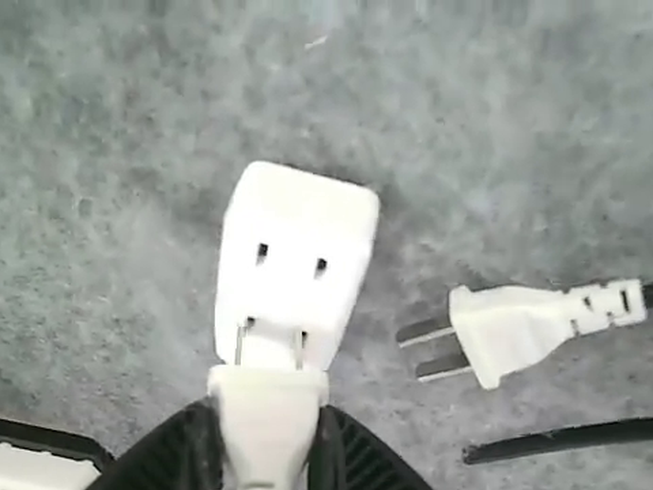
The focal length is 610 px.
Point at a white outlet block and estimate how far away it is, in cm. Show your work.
Location: (298, 234)
Edges: (270, 366), (311, 173)
Apparent span = sqrt((311 - 270)**2 + (366 - 173)**2) = 197 px
Real span ~ 4.3 cm
Distance = focal length * real span / apparent span = 610 * 4.3 / 197 = 13.3 cm
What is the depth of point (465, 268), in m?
0.147
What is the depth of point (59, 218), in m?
0.157
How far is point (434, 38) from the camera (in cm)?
11.9
